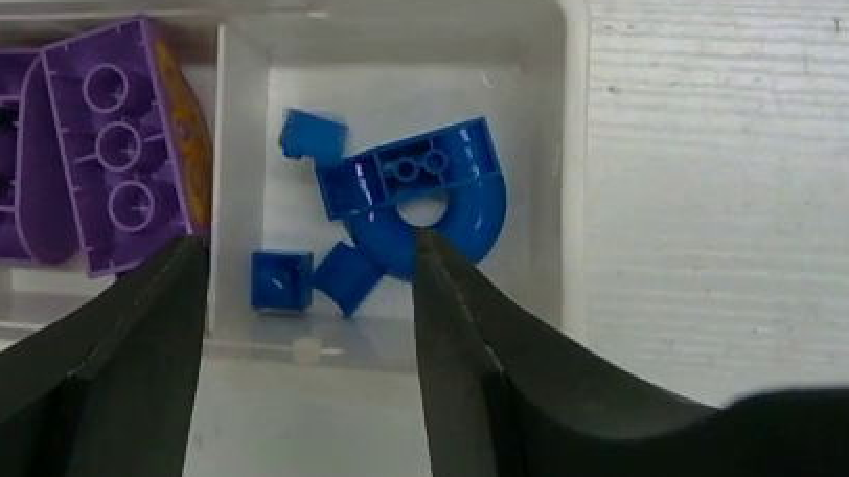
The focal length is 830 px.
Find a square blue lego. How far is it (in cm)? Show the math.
Location: (283, 275)
Edge pixels: (251, 281), (310, 281)
Size in the image = 310 - 251 = 59 px
Physical size ≈ 1.7 cm
Depth = focal length * physical size / size in the image = 830 * 1.7 / 59 = 23.9 cm
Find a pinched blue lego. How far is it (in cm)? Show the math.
Location: (389, 174)
Edge pixels: (323, 195), (492, 146)
Size in the image = sqrt((492 - 323)^2 + (195 - 146)^2) = 176 px
Physical size ≈ 4.7 cm
Depth = focal length * physical size / size in the image = 830 * 4.7 / 176 = 22.2 cm
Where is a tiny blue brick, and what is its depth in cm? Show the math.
Location: (312, 137)
Edge pixels: (283, 131), (344, 146)
Size in the image = sqrt((344 - 283)^2 + (146 - 131)^2) = 63 px
Physical size ≈ 1.8 cm
Depth = focal length * physical size / size in the image = 830 * 1.8 / 63 = 23.7 cm
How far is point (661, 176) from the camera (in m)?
0.227
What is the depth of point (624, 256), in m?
0.228
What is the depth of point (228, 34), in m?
0.217
